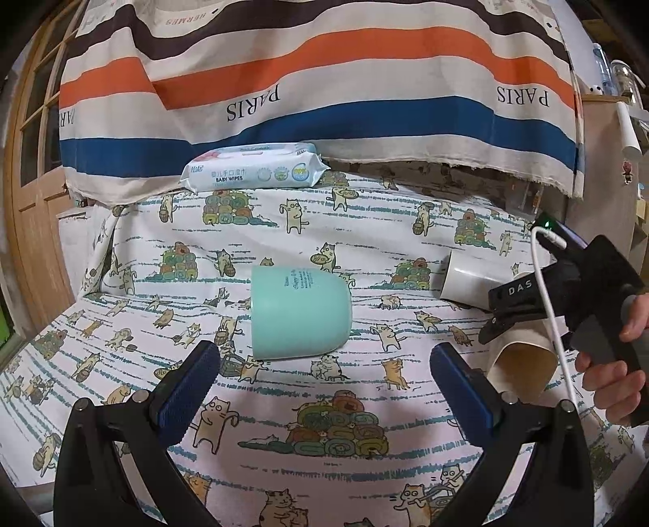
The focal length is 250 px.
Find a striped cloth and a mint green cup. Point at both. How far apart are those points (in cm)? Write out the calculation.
Striped cloth: pixel (471, 83), depth ≈ 25.0 cm
Mint green cup: pixel (300, 315), depth ≈ 20.3 cm
Offset across the image ≈ 41.0 cm
Depth offset = 25.0 - 20.3 = 4.7 cm
Distance = sqrt(offset across the image^2 + depth offset^2) = sqrt(41.0^2 + 4.7^2) = 41.3 cm
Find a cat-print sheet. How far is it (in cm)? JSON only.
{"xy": [348, 436], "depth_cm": 16.0}
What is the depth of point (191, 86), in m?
0.284
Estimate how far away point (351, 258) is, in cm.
38.2
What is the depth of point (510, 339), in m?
0.172
